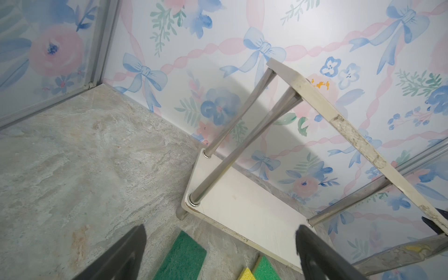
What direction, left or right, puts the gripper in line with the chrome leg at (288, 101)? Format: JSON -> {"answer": "right"}
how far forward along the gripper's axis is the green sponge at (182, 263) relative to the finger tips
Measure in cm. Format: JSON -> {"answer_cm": 10.5}
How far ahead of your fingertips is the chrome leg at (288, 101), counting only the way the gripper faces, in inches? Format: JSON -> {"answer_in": 5.4}
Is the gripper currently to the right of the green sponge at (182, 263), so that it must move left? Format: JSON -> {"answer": true}
